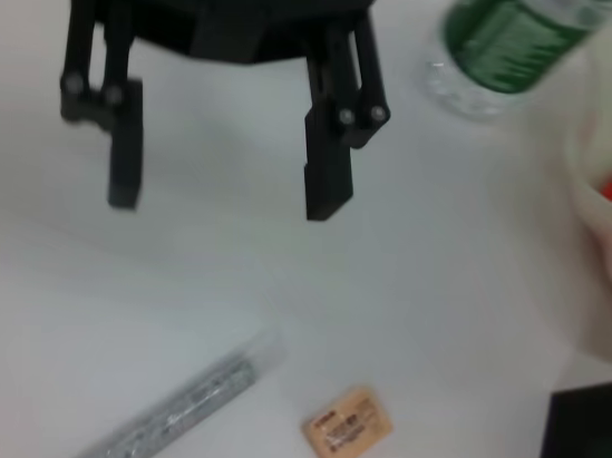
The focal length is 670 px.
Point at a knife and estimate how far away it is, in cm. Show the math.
Position in the image: (161, 420)
Opposite edges: (144, 412), (167, 445)
Size in the image = √((167 - 144)² + (445 - 412)²) = 40 px
Actual size ≈ 1.5 cm
Depth = focal length · actual size / size in the image = 670 · 1.5 / 40 = 25.1 cm
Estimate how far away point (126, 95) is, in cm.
18.2
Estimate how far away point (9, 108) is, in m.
0.300
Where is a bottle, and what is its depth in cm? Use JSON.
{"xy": [512, 36], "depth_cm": 29.9}
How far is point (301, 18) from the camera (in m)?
0.185
